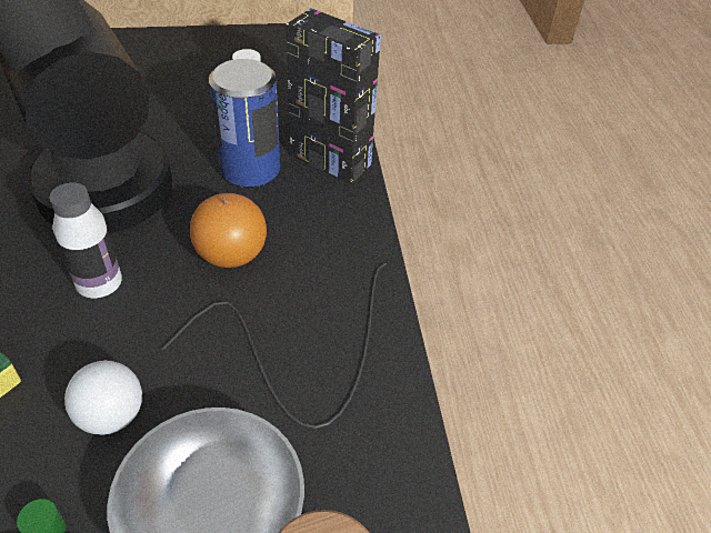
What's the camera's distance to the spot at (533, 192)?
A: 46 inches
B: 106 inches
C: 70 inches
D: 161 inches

C

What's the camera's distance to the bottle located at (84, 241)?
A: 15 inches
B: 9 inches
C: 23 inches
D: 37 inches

C

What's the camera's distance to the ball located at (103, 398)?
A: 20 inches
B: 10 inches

A

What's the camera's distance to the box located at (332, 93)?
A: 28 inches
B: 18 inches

A

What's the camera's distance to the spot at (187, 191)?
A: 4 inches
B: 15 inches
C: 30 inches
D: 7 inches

C

